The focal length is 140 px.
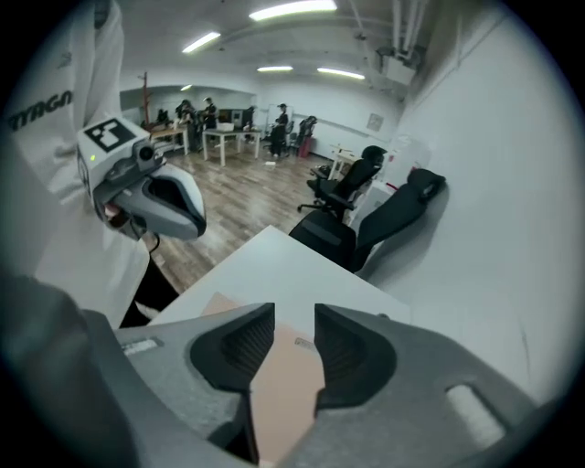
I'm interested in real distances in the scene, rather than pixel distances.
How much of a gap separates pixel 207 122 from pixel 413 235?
5.254 m

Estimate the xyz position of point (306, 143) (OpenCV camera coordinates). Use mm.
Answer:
(509, -3303, 4507)

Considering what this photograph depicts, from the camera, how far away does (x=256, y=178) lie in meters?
2.596

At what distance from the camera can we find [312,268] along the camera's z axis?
435mm

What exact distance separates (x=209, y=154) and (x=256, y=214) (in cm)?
310.0

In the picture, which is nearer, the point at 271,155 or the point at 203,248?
the point at 203,248

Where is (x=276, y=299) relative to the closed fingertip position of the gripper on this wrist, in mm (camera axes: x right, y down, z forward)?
(-35, 117, 230)

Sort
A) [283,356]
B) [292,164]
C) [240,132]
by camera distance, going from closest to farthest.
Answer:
[283,356] < [240,132] < [292,164]

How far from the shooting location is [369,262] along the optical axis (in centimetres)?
112.3

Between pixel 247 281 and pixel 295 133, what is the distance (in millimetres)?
5714

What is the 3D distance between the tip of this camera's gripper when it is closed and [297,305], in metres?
0.269

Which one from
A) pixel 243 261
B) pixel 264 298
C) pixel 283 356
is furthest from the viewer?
pixel 243 261

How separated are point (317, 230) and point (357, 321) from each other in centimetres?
72.6

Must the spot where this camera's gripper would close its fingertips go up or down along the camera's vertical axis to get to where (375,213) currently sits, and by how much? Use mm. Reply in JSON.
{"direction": "up", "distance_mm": 215}

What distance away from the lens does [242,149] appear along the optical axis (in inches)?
161.08

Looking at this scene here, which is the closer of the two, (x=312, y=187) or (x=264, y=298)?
(x=264, y=298)

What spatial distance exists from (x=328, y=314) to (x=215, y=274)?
35.3cm

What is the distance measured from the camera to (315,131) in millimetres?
4648

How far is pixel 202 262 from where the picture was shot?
1.135 metres

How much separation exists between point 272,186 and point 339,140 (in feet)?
12.863

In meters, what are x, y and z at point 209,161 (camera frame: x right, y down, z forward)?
(-2.094, -1.834, 2.929)

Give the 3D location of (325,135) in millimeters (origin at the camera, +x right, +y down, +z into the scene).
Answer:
(1278, -3800, 4584)

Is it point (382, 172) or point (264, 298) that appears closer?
point (264, 298)

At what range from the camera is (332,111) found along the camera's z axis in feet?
13.012

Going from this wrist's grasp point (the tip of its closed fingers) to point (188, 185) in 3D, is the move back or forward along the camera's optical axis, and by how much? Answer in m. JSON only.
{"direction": "forward", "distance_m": 0.031}

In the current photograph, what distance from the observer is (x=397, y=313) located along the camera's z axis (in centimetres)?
36.2

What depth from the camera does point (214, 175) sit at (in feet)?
7.918
